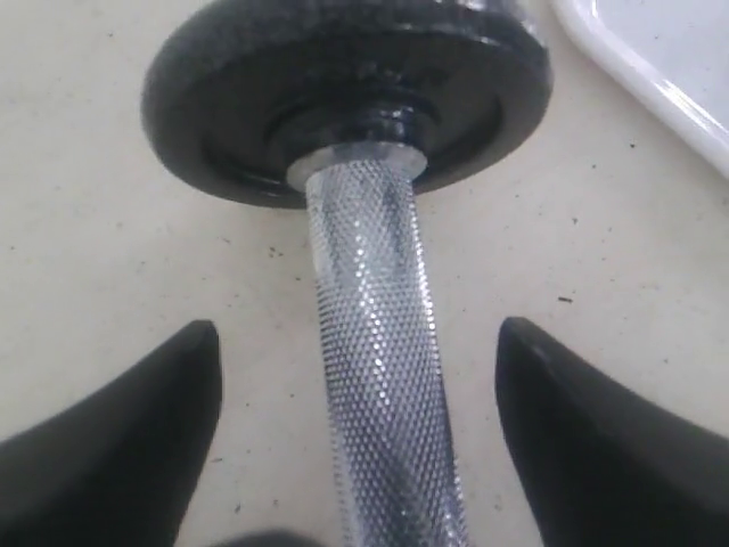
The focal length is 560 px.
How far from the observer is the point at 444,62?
98 millimetres

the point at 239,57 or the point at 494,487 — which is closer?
the point at 239,57

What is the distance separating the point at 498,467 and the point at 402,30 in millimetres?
120

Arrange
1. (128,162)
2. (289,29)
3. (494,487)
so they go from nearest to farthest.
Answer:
(289,29)
(494,487)
(128,162)

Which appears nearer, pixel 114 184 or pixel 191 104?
pixel 191 104

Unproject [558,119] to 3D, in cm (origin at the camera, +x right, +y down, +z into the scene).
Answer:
(6.6, -4.3, 19.0)

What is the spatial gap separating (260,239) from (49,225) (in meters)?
0.07

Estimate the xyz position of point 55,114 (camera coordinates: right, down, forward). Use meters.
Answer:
(-0.101, -0.044, 0.186)

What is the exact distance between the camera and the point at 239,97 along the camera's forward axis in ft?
0.33

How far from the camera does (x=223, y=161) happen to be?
12.3 centimetres

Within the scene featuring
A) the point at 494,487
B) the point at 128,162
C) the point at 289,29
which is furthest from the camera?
the point at 128,162

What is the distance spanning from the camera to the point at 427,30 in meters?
0.09

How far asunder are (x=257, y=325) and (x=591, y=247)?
0.346ft

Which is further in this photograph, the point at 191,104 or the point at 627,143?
the point at 627,143

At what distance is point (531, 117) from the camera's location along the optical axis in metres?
0.12

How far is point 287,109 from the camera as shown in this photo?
4.20 inches

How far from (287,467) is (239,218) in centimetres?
7.5

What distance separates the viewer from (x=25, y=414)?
0.16 meters

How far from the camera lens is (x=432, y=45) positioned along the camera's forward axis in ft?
0.31

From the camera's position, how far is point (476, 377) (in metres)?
0.16

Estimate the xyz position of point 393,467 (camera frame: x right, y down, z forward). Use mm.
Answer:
(5, 38, 98)

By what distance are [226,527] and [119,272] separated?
3.10 inches

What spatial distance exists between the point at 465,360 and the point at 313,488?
0.06 meters
